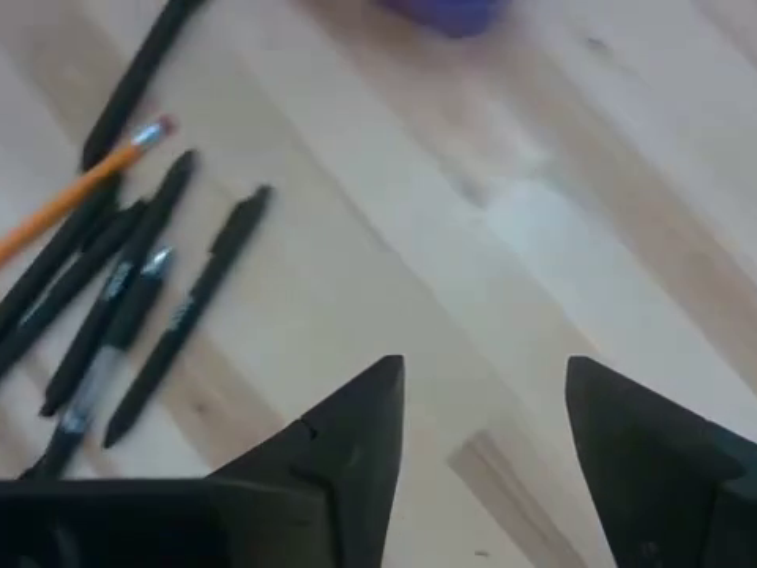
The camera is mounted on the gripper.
### In pixel coordinates where y counts downward from the top row, which of the dark pen at x=84, y=346 or the orange pencil at x=126, y=155 has the smaller y value?
[a] the orange pencil [b] the dark pen
a

### Once the image is turned upside down by a half-turn rotation, is the black pen at x=245, y=215 on the left or right of the orange pencil at x=126, y=155?
[a] right [b] left
b

### Measuring sideways from the black pen at x=245, y=215, which edge of the frame, left or right, could a ruler reach only in the longest distance?
[a] left [b] right
b

### If the photo is rotated 90 degrees clockwise, which ends up farther left: the orange pencil at x=126, y=155 or the dark pen at x=84, y=346?
[a] the orange pencil [b] the dark pen
b

